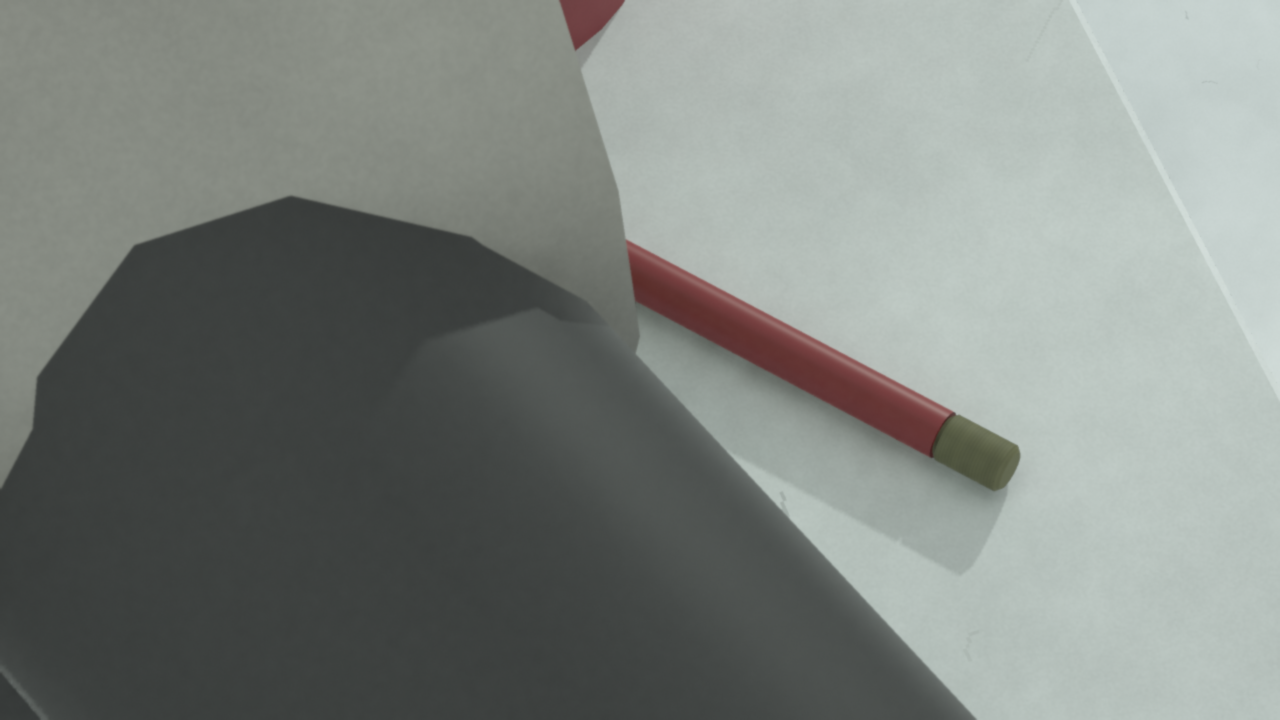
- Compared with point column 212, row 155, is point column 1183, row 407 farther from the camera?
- yes
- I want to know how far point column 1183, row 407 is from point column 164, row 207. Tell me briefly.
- Around 17.5in, point to point.
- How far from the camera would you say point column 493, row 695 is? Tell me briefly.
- 21.5in.
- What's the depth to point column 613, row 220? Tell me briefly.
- Depth: 23.1in.
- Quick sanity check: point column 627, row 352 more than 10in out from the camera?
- yes
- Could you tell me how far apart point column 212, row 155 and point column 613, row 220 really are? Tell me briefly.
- ~1.9in
